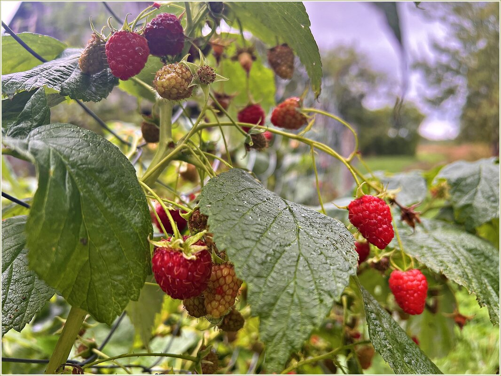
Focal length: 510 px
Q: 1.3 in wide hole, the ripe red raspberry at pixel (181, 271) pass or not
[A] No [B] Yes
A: [B]
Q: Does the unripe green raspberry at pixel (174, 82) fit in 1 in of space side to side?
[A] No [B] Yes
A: [B]
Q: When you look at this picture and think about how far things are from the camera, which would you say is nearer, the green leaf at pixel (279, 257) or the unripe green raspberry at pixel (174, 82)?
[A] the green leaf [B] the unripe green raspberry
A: [A]
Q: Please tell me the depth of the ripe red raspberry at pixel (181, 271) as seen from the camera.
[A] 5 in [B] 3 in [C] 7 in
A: [C]
